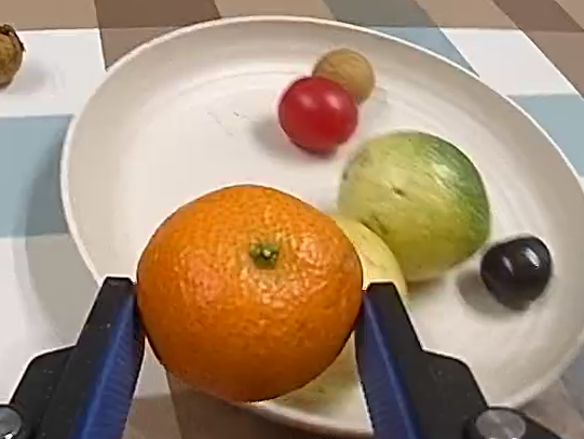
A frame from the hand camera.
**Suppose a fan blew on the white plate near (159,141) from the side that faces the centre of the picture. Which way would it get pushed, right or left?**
left

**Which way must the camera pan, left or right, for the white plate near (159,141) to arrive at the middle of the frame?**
left

